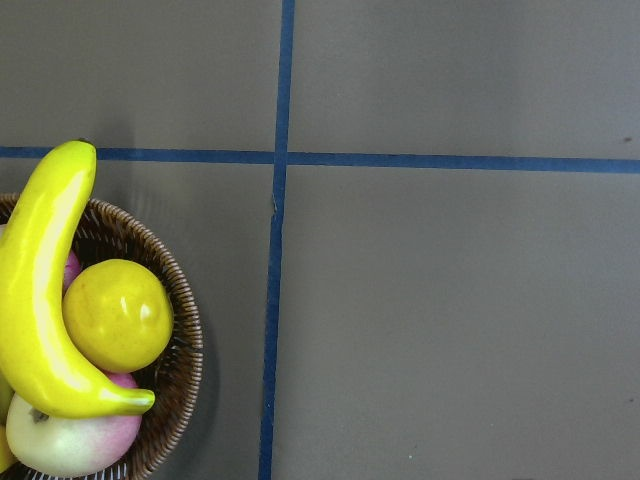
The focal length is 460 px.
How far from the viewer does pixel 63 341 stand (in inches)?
11.19

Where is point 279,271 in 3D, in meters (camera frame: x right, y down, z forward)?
(-0.033, 0.026, 0.366)

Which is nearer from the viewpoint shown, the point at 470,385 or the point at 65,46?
the point at 470,385

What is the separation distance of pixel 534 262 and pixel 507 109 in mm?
117

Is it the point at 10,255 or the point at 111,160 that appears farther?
the point at 111,160

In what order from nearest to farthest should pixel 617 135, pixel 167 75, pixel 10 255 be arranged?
pixel 10 255
pixel 617 135
pixel 167 75

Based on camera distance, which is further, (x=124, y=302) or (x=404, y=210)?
(x=404, y=210)

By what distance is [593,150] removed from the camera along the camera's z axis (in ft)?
1.125

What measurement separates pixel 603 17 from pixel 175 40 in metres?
0.333

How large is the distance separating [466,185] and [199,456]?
0.298 meters

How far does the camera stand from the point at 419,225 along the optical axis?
13.99 inches

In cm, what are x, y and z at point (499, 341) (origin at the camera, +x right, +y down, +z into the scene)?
(13.4, 7.8, 34.8)

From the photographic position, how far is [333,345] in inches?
14.20

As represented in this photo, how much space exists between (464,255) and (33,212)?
0.977 ft

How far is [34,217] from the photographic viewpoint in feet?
0.951

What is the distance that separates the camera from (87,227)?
1.185 feet

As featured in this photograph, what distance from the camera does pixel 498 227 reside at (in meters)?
0.349

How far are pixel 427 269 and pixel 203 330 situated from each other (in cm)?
18.4

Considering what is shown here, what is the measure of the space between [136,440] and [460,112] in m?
0.350

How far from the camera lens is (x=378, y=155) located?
1.181ft

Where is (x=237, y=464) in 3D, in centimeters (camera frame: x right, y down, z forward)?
(-6.6, 17.9, 36.5)

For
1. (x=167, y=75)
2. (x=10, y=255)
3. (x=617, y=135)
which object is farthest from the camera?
(x=167, y=75)

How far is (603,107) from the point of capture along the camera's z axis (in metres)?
0.343
